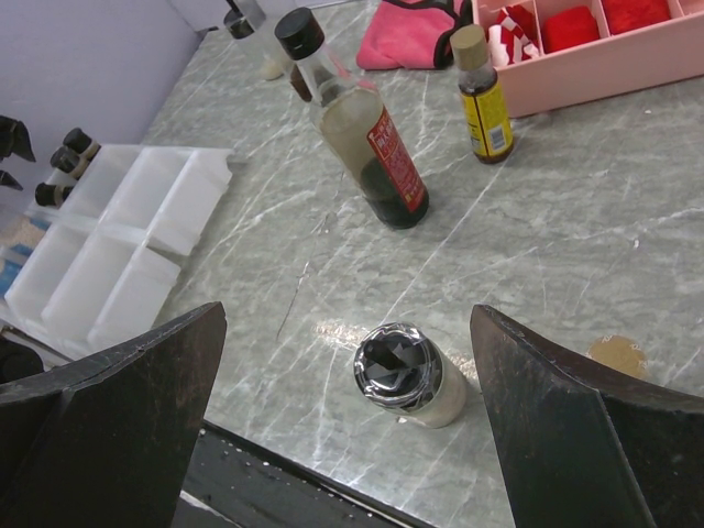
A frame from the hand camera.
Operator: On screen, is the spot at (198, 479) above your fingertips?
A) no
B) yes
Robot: A
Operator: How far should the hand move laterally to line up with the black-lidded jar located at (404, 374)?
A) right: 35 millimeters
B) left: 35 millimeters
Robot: A
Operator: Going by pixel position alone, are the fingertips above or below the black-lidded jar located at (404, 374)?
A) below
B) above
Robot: B
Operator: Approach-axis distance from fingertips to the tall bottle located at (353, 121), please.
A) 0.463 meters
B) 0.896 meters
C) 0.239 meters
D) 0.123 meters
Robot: C
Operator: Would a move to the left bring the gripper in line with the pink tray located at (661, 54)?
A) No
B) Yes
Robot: A
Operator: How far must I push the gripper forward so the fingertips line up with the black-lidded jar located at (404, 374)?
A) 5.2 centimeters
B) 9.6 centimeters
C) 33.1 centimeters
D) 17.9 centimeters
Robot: A
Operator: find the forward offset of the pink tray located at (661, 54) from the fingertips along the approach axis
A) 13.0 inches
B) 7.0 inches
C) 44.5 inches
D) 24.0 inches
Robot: A
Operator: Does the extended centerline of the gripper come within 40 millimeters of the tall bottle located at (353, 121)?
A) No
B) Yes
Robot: A
